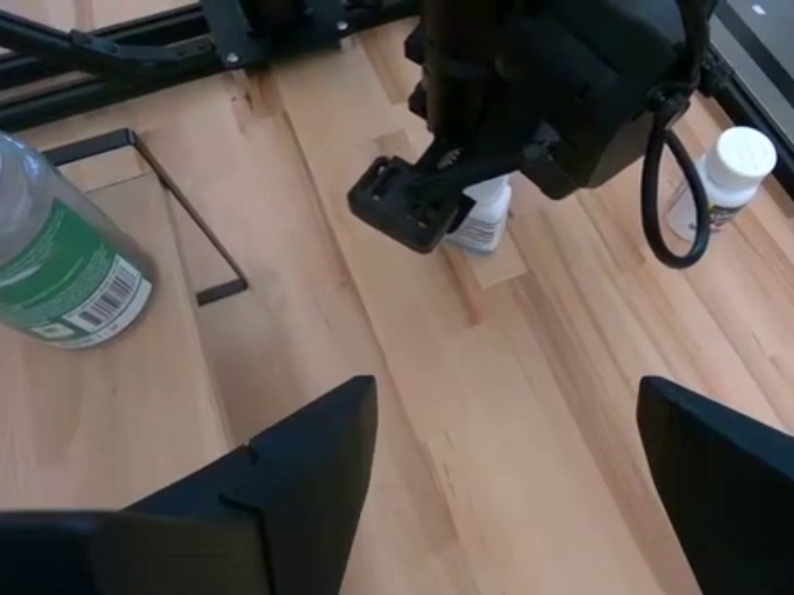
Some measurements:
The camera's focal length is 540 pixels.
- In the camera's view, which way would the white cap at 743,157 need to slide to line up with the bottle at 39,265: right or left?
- Left.
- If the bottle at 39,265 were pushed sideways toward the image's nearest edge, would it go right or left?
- Left.
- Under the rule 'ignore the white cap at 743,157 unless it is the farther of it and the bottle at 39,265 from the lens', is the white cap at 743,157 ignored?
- No.
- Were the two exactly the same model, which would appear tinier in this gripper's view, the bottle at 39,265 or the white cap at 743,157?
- The white cap.
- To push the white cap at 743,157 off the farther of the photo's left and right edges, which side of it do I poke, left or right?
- Right.
